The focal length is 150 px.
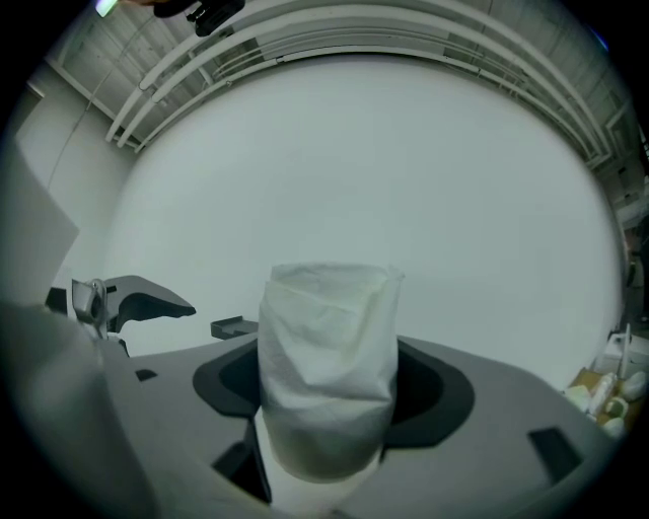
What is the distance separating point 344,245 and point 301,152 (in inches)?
11.31

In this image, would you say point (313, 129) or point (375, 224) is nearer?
point (375, 224)

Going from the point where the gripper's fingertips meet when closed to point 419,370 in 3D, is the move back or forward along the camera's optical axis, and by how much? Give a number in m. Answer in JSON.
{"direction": "back", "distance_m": 0.046}

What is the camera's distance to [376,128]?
1.141 ft

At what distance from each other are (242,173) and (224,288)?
0.322 m

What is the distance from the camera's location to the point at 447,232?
10.47 inches

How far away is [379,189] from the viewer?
305 mm

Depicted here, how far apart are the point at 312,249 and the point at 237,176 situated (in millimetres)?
331

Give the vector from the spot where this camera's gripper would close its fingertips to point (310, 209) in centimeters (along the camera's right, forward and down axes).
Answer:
(-2.6, 21.1, -15.8)

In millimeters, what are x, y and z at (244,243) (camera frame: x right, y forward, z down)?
(-187, 327, -34)

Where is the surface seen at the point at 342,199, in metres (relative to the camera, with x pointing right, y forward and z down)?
(0.034, 0.312, -0.126)

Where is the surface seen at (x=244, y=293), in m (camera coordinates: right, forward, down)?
(-0.175, 0.303, 0.076)

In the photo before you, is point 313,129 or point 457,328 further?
point 313,129

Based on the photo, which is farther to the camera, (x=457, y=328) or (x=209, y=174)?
(x=209, y=174)

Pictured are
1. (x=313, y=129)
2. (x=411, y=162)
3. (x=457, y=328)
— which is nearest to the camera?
(x=457, y=328)

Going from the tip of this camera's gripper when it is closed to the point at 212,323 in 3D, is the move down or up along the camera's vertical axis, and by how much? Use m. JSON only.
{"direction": "down", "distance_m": 0.053}

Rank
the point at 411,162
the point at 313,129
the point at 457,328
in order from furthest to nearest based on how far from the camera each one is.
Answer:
1. the point at 313,129
2. the point at 411,162
3. the point at 457,328

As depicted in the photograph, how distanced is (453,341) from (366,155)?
1.481 feet

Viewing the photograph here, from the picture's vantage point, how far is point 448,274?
251mm

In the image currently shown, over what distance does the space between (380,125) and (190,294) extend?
2.339 feet

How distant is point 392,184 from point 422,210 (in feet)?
0.277

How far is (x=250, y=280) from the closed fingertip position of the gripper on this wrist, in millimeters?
253

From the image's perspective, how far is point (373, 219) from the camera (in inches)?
11.56

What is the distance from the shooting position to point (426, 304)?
0.812 feet

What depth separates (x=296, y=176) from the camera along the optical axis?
0.343m

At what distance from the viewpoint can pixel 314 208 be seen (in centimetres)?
31.7

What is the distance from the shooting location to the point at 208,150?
458 millimetres
